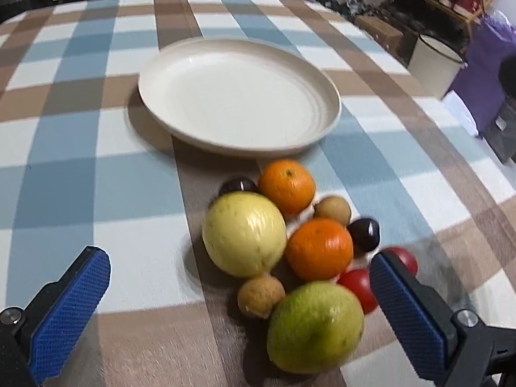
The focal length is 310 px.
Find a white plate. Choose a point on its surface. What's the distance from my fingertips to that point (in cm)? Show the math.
Where the fingertips would meet: pixel (238, 240), depth ≈ 13.1 cm
White plate: pixel (237, 97), depth ≈ 31.1 cm
Ahead = object depth - fingertip depth = 31.1 - 13.1 = 18.0 cm
Right of the fingertips ≈ -0.1 cm
Down from the fingertips ≈ -9.7 cm
Total distance = √(ahead² + right² + down²) = √(18.0² + (-0.1)² + (-9.7)²) = 20.4 cm
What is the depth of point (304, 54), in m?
0.42
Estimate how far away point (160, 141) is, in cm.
25.8
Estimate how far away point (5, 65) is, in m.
0.32
